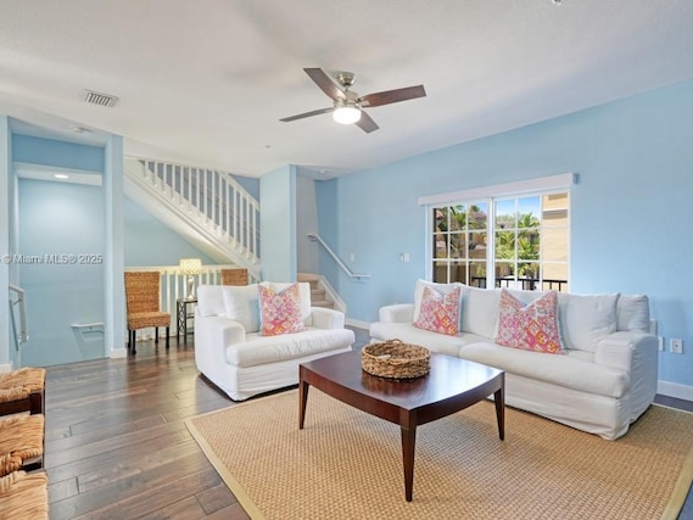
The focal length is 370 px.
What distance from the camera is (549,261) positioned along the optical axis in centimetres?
400

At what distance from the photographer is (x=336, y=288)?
650 cm

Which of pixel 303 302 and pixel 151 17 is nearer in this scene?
pixel 151 17

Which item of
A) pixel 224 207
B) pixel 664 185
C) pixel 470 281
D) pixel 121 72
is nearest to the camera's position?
pixel 121 72

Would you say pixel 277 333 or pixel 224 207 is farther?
pixel 224 207

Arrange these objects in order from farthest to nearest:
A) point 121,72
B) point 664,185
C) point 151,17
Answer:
point 664,185 → point 121,72 → point 151,17

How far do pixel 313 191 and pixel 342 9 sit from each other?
4642 millimetres

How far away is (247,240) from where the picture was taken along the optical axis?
6114 millimetres

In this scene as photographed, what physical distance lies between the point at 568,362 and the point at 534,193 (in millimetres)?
2124

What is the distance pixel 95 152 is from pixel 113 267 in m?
1.50

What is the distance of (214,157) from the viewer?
16.6ft

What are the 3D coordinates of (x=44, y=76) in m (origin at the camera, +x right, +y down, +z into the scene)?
(-2.25, -1.37, 2.71)

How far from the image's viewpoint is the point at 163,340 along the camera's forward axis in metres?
5.03

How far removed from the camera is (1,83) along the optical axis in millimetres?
2817

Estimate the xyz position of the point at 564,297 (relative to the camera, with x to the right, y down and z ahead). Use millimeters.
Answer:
(1759, 306, 3090)

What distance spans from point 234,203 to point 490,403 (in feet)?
15.5

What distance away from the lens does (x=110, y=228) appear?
4.11 m

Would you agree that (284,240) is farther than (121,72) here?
Yes

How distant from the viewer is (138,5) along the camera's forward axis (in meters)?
1.97

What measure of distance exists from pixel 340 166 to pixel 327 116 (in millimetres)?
2028

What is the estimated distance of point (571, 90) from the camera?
10.3ft

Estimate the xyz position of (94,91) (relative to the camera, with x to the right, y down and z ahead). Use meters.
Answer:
(-2.06, -1.37, 2.97)

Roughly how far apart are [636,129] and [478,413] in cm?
278
